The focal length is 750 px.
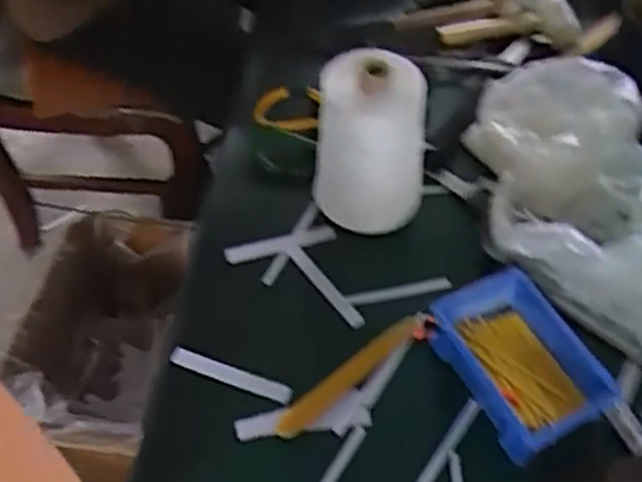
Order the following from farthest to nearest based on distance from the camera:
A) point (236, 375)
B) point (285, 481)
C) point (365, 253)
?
point (365, 253)
point (236, 375)
point (285, 481)

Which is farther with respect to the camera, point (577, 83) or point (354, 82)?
point (577, 83)

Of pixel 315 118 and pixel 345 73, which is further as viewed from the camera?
pixel 315 118

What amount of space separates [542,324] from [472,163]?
217mm

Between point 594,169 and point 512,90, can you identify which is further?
point 512,90

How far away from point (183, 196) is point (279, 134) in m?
0.65

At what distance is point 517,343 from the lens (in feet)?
2.18

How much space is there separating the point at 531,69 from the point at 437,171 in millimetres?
151

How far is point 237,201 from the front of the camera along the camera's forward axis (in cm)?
78.9

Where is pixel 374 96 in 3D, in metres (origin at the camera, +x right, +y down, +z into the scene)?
(0.046, -0.125, 0.641)

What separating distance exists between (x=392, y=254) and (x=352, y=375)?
14.7 cm

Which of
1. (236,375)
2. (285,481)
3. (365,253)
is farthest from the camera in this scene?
(365,253)

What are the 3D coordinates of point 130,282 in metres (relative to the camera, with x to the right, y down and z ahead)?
(-0.291, 0.064, 1.150)

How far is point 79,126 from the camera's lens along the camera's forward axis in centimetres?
127.7

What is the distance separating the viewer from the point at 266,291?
71.2 cm

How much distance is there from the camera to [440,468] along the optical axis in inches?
24.25

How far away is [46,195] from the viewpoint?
1.48 meters

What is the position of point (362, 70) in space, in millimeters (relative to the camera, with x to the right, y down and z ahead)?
(36, -148, 645)

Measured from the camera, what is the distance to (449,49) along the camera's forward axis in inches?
35.35

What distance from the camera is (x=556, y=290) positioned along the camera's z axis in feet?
2.25

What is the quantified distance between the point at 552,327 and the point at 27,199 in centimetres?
118.5

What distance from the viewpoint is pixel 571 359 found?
0.65m

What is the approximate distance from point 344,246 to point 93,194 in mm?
848
